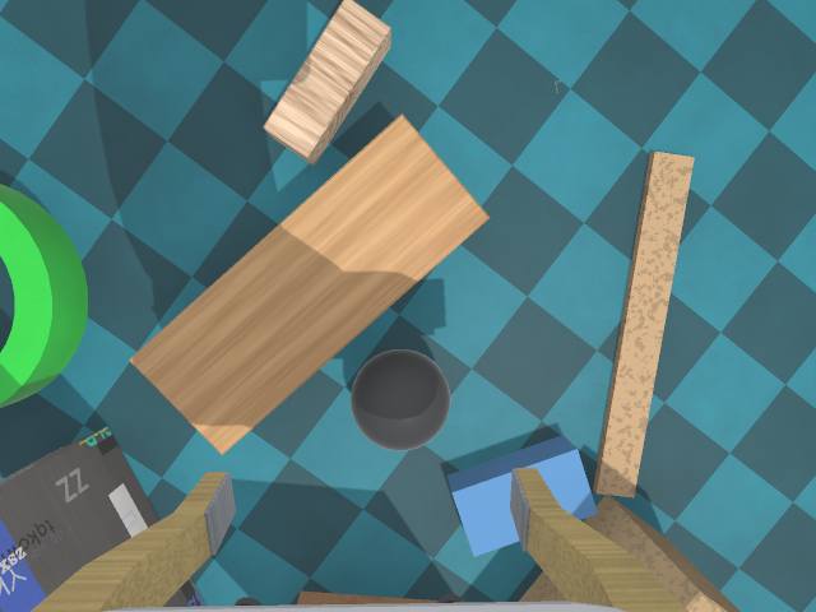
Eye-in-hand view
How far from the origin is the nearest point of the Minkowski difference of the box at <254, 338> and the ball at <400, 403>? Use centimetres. 1.3
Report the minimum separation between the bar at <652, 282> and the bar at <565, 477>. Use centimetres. 0.6
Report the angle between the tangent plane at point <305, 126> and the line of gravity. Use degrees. 90
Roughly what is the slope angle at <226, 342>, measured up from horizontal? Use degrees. 0
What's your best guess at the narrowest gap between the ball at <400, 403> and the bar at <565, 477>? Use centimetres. 2.9
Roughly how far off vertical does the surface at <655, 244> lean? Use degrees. 90
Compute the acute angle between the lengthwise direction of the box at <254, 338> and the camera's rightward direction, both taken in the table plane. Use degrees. 42
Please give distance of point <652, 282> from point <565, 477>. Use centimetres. 10.0
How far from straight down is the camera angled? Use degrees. 6
